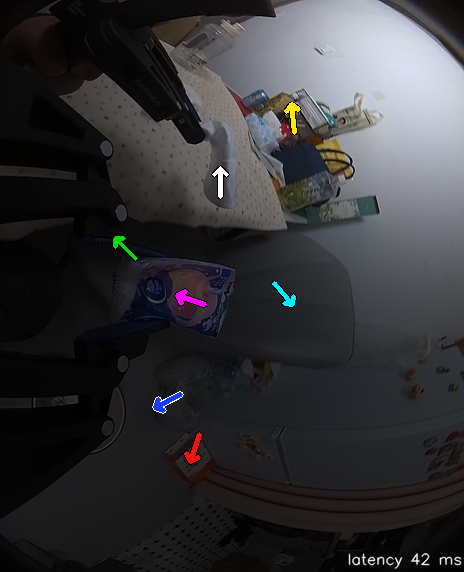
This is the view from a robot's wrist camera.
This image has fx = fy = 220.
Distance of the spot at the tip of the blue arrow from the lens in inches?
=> 35.4 in
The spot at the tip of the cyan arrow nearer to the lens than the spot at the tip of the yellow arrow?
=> yes
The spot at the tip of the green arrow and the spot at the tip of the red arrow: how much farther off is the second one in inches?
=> 30.9 in
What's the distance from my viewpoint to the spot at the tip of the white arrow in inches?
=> 6.8 in
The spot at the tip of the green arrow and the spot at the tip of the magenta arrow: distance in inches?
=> 2.0 in
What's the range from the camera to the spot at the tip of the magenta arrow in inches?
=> 4.8 in
